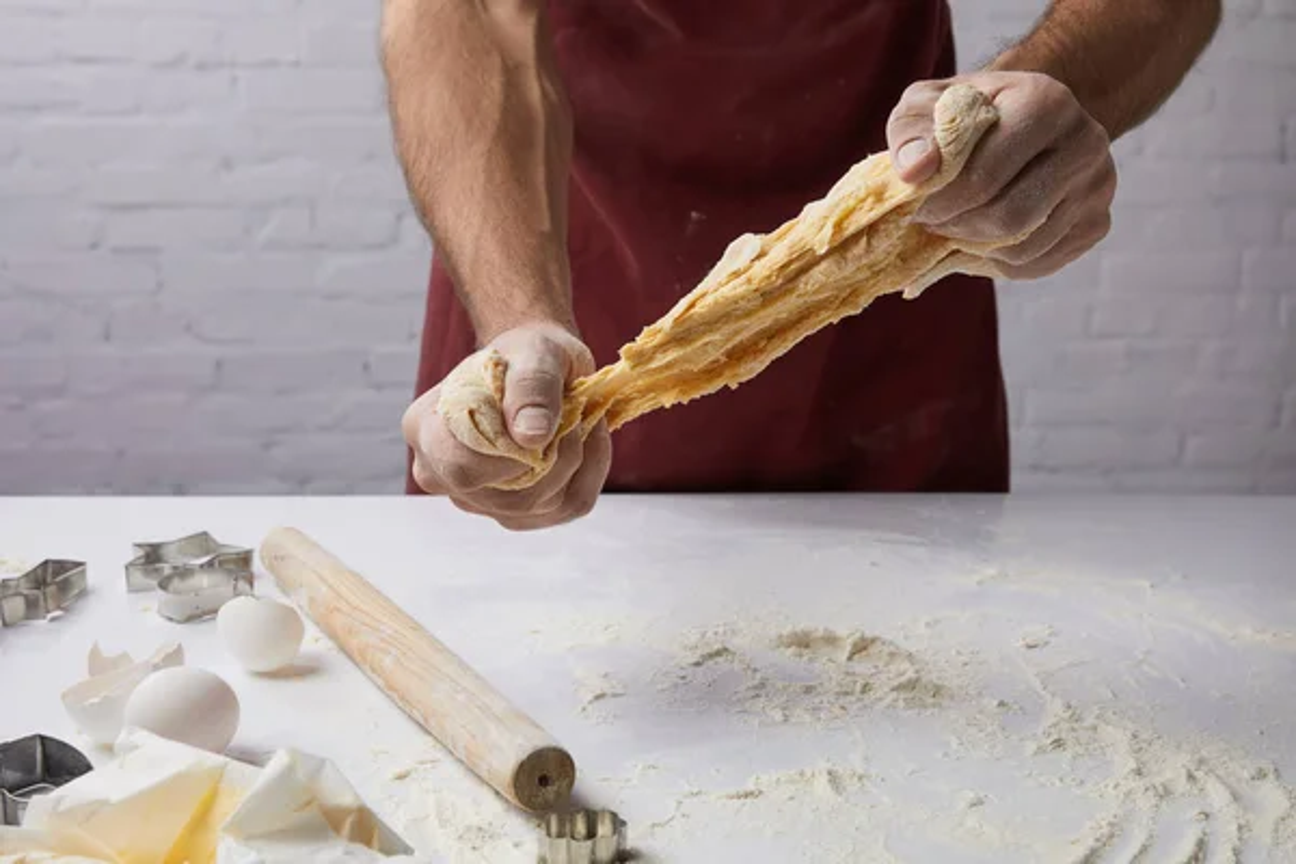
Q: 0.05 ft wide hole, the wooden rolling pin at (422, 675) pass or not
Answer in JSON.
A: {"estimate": false}
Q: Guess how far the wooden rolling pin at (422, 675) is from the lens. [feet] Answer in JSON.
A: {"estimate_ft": 4.1}
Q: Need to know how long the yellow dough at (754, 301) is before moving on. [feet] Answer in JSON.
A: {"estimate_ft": 1.1}
